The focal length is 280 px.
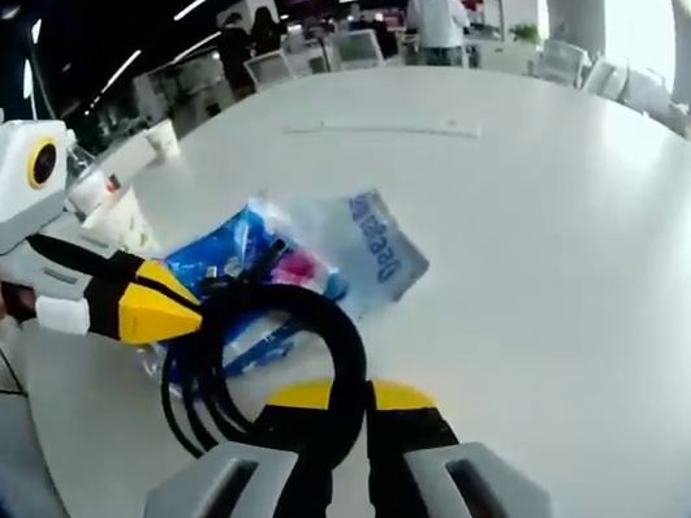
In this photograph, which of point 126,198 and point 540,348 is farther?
point 126,198

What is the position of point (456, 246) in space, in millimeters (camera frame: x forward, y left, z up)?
(180, -76, 9)

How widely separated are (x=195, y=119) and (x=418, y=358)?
5092mm

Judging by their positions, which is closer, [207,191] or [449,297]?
[449,297]

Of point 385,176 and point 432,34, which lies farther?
point 432,34

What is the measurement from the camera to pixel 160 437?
117mm

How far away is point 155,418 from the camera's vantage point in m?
0.13

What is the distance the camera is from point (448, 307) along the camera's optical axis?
0.15 meters

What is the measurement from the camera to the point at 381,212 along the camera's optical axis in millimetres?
185

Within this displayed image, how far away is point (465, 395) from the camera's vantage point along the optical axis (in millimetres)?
114

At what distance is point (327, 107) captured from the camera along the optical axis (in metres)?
0.47

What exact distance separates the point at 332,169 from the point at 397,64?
8.601ft

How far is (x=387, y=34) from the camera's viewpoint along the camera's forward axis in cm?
196.2

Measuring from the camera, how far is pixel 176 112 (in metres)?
3.75

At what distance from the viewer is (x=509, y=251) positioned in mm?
167

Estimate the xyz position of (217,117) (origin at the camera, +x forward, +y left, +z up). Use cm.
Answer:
(68.4, 38.2, 42.3)

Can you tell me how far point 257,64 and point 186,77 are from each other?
2834mm

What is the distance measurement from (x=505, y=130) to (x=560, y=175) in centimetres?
11.6

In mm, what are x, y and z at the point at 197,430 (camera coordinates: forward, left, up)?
(110, 79, -91)

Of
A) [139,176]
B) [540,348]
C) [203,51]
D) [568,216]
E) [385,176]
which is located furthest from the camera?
[203,51]

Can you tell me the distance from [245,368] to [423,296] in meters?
0.11

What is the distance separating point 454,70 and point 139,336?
86.5 cm

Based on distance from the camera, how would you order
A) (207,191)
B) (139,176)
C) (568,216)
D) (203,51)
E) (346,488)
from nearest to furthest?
(346,488)
(568,216)
(207,191)
(139,176)
(203,51)
